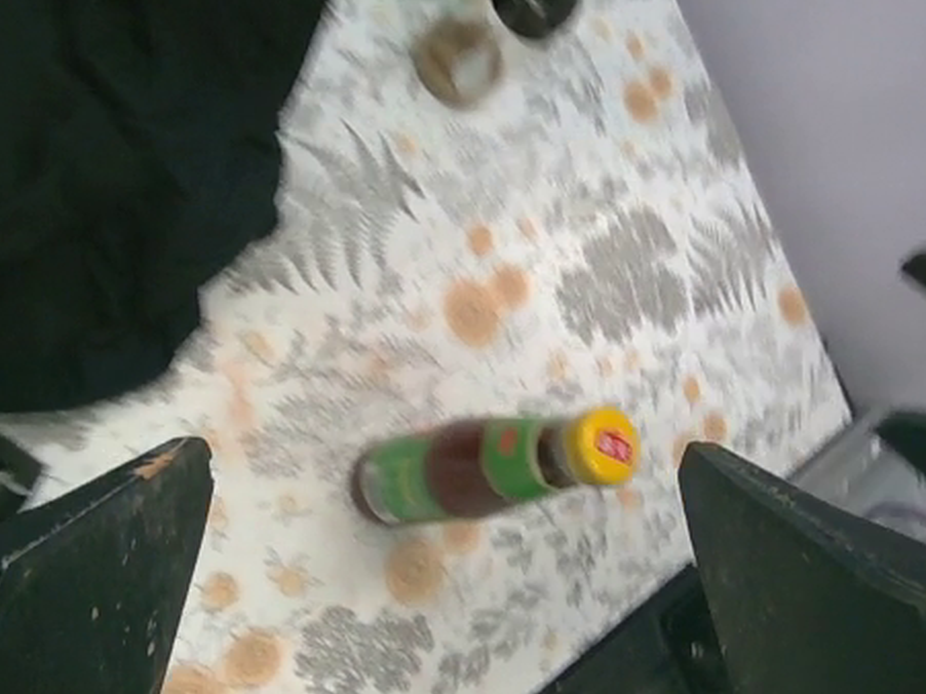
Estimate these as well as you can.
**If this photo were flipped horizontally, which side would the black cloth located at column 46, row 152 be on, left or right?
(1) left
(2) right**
2

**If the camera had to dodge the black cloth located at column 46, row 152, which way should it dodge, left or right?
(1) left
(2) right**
2

